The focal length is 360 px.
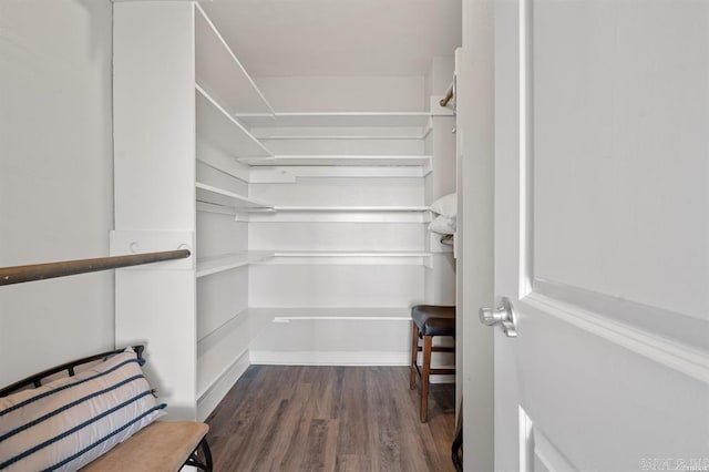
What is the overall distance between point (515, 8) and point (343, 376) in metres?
2.62

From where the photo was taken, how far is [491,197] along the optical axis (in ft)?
4.03

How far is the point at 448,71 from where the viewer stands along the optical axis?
2.68 meters

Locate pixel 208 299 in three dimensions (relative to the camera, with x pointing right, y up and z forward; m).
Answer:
(-0.92, -0.40, 2.25)

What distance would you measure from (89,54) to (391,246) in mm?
2306

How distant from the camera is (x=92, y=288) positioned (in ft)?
4.31

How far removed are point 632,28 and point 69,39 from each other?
1.60 meters

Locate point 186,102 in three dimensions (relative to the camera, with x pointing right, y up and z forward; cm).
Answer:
(-65, 52, 139)

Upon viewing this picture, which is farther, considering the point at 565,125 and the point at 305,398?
the point at 305,398

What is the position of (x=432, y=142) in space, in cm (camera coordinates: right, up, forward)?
(58, 70, 268)

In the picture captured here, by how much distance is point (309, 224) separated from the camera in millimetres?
3088

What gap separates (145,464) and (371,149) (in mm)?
2571

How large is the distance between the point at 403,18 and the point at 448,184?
1129mm

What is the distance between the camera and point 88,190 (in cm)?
130

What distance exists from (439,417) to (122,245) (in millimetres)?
1940

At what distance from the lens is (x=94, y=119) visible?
4.35 feet

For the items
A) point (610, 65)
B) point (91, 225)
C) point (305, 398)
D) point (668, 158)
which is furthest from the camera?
point (305, 398)

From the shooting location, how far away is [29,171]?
1074 millimetres

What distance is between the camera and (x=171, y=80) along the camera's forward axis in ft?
4.53

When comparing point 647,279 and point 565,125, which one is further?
point 565,125

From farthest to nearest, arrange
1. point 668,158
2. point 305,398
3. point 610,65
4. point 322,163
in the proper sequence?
1. point 322,163
2. point 305,398
3. point 610,65
4. point 668,158

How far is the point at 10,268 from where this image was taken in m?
0.71

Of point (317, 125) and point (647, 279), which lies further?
point (317, 125)
